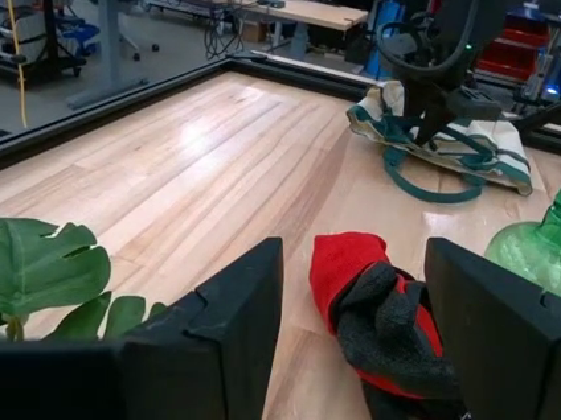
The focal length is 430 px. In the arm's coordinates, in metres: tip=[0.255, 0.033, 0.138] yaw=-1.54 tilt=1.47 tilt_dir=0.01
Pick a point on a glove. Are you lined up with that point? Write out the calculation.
Glove: pixel (375, 315)
Going straight down, the gripper lands: below the image
Offset right in the image ≈ 0.042 m
Offset up in the image ≈ 0.094 m
Image right, in the arm's axes = (cos(yaw), sin(yaw)) = (cos(-1.54), sin(-1.54)) = (0.031, -1.000)
Image up, in the arm's axes = (-sin(yaw), cos(yaw)) = (1.000, 0.031)
Move = offset right × image right + offset up × image up = 0.042 × (0.031, -1.000) + 0.094 × (1.000, 0.031) = (0.095, -0.039) m
Goal = tip + move = (0.255, 0.033) + (0.095, -0.039) = (0.350, -0.006) m
Length of the move = √(0.095² + (-0.039)²) = 0.103 m
Lined up (within 0.02 m)? 0.103 ≥ 0.02, so no
